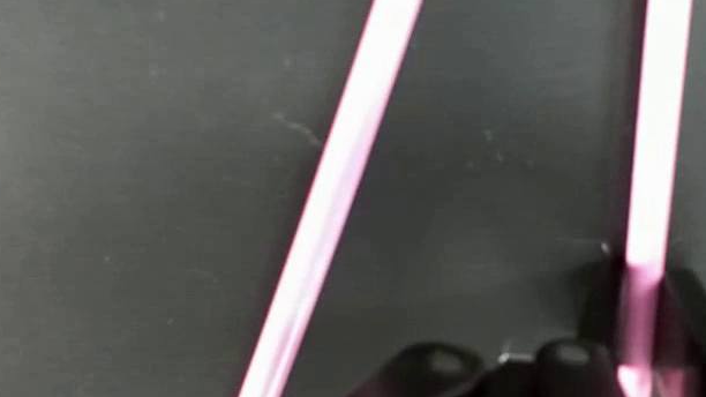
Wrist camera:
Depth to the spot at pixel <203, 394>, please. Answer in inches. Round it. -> 7 inches.
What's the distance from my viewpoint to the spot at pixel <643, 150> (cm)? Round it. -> 15 centimetres.
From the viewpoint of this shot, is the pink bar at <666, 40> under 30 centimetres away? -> Yes.
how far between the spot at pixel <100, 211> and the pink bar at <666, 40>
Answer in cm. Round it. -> 11 centimetres.
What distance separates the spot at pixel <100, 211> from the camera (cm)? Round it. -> 16 centimetres.
